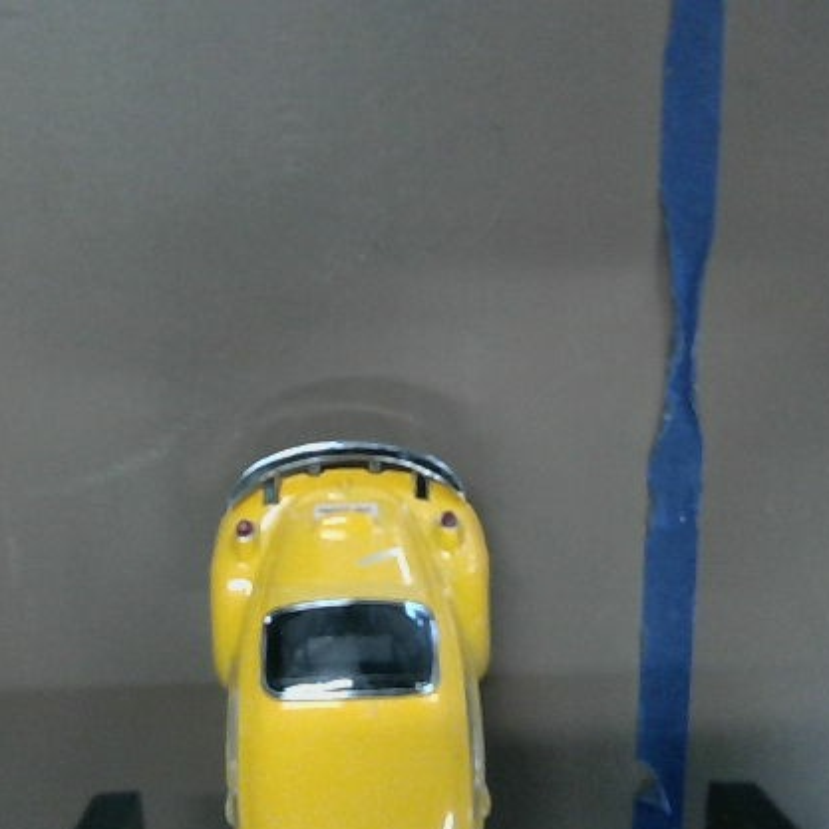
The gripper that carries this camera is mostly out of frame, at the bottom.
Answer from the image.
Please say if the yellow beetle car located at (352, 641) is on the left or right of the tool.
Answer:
left
